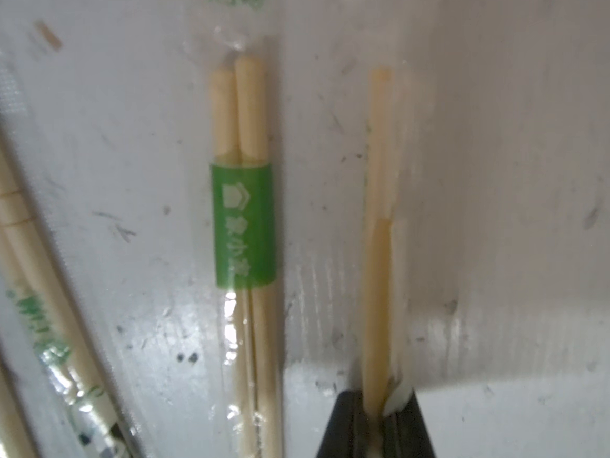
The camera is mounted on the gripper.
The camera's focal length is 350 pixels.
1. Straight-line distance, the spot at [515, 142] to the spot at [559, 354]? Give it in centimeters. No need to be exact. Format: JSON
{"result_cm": 6}
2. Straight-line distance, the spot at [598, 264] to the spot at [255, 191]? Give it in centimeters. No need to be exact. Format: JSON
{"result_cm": 9}
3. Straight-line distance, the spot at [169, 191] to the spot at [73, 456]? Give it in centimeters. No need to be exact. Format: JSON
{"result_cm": 8}
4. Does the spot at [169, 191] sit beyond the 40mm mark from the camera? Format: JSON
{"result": true}
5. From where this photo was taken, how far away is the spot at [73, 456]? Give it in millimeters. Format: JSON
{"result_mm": 114}
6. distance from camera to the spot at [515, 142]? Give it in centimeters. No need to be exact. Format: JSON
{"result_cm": 7}
